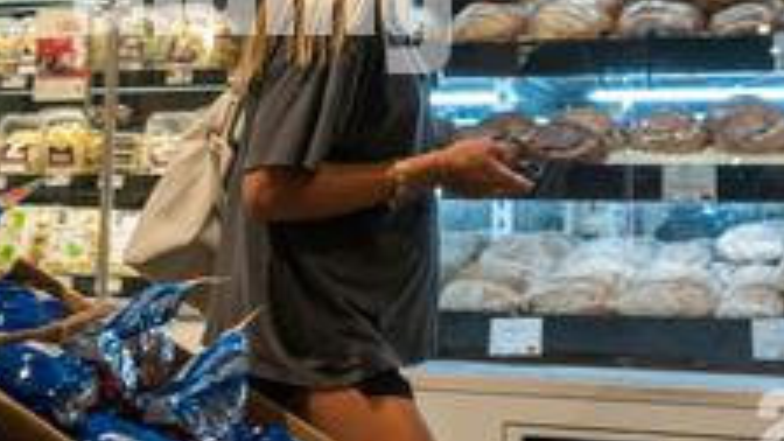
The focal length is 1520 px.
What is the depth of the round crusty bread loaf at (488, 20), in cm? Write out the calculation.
Opposite edges: (454, 22), (529, 22)
Actual span ~ 16.3 cm
Span in the image = 529 - 454 = 75 px
Depth = focal length * actual span / span in the image = 1520 * 16.3 / 75 = 330.3 cm
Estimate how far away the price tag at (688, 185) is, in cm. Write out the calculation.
Opposite edges: (660, 183), (717, 183)
Actual span ~ 11.5 cm
Span in the image = 717 - 660 = 57 px
Depth = focal length * actual span / span in the image = 1520 * 11.5 / 57 = 306.7 cm
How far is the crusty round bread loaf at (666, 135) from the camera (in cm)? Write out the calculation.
Opposite edges: (625, 133), (709, 133)
Actual span ~ 17.5 cm
Span in the image = 709 - 625 = 84 px
Depth = focal length * actual span / span in the image = 1520 * 17.5 / 84 = 316.7 cm
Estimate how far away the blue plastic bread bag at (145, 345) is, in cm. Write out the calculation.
Opposite edges: (95, 356), (199, 289)
Actual span ~ 12.0 cm
Span in the image = sqrt((199 - 95)**2 + (356 - 289)**2) = 124 px
Depth = focal length * actual span / span in the image = 1520 * 12.0 / 124 = 147.1 cm
